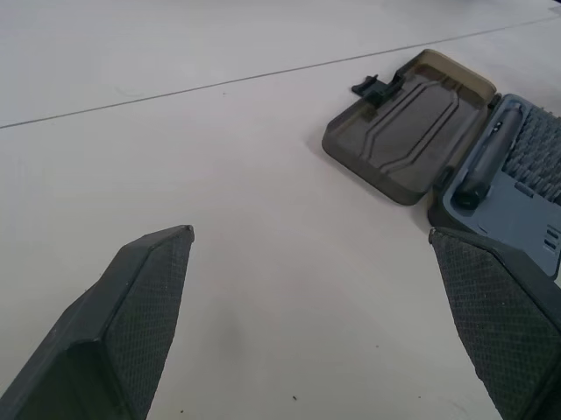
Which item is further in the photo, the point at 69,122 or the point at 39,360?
the point at 69,122

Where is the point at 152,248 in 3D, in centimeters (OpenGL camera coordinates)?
(-2.8, -0.8, -7.6)

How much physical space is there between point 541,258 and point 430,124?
0.129 metres

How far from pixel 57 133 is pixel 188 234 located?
0.148 metres

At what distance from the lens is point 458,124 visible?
288 mm

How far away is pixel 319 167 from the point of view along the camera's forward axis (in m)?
0.229

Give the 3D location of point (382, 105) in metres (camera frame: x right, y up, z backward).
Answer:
(0.083, 0.087, -0.283)

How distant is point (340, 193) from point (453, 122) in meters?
0.145

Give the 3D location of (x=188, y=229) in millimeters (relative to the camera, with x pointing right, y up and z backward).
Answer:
(-27, -5, -100)

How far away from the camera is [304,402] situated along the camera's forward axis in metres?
0.134

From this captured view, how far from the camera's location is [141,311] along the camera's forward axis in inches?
2.66

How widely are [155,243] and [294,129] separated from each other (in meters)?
0.183

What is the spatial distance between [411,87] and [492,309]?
0.924ft

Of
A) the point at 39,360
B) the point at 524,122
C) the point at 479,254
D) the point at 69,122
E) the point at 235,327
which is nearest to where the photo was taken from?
the point at 39,360

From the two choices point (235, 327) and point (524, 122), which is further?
point (524, 122)

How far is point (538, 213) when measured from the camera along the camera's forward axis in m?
0.236

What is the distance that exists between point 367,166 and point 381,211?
1.24 inches

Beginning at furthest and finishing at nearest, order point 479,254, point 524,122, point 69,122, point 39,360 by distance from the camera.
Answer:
1. point 524,122
2. point 69,122
3. point 479,254
4. point 39,360

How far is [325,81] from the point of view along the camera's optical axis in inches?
11.50

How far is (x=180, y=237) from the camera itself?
0.092 m

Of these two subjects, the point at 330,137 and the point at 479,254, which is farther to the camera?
the point at 330,137

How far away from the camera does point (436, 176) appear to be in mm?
239

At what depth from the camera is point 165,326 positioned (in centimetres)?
7.9
